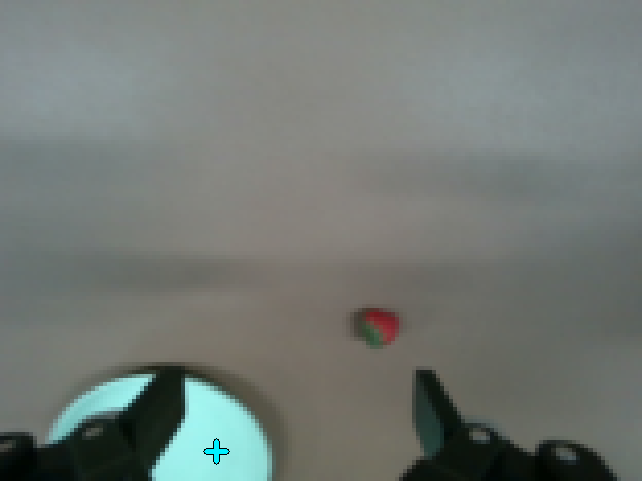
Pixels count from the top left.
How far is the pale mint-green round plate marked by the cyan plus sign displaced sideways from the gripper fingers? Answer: 96 mm to the left, more or less.
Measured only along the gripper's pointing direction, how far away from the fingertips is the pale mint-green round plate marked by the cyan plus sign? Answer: 201 mm ahead.
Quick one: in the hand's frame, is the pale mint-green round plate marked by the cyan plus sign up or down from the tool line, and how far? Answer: 159 mm down.
